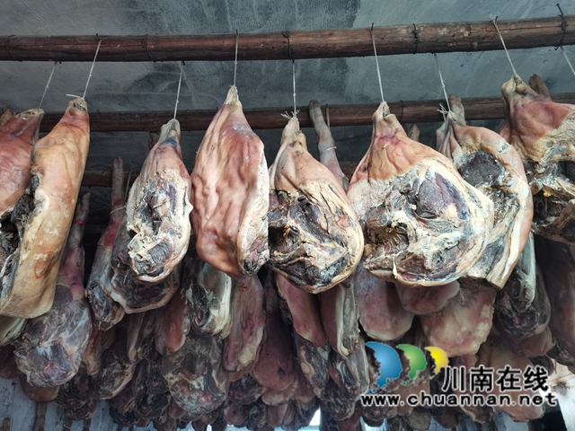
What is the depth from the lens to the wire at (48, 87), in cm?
145.6
